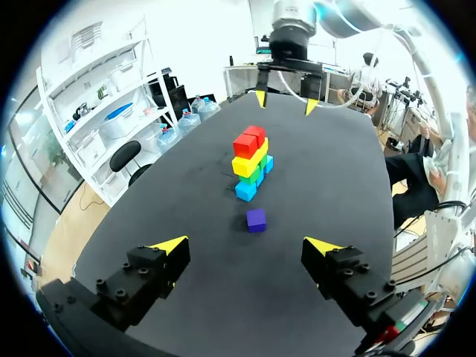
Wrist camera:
Prompt: If the photo were a map with north at the top, would the purple cube at (255, 216) be south of the red cube at (245, 145)?
Response: yes

Prompt: Which of the red cube at (245, 145) or the purple cube at (255, 216) leaves more empty space between itself and the bottom of the image?
Response: the red cube

